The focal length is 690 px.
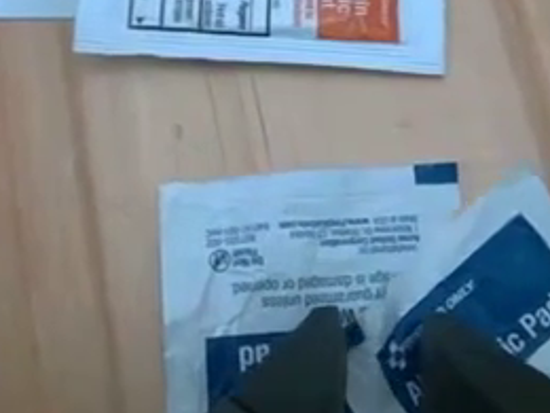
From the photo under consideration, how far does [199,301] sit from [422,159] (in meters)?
0.032

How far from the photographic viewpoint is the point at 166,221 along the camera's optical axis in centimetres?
8.2

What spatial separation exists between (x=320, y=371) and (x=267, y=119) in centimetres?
3.1

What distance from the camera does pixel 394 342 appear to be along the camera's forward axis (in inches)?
3.19

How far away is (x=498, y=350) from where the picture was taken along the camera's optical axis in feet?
0.284

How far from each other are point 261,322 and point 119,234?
0.064ft

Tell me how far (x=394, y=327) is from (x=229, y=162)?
1.11 inches

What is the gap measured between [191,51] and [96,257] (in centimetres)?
2.8

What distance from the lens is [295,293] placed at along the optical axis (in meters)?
0.081

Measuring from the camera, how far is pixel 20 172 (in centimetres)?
8.4

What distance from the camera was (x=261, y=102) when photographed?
86mm

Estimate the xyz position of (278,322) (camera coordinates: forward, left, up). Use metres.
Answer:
(0.081, 0.000, -0.014)

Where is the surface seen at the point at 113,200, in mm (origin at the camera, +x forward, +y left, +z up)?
(83, 19, 1)

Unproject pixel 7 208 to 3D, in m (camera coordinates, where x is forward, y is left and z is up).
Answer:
(0.083, 0.031, 0.000)

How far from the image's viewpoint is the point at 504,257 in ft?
0.271

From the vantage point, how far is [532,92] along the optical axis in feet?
0.286

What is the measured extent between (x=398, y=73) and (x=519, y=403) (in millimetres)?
42

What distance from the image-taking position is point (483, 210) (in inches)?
3.29
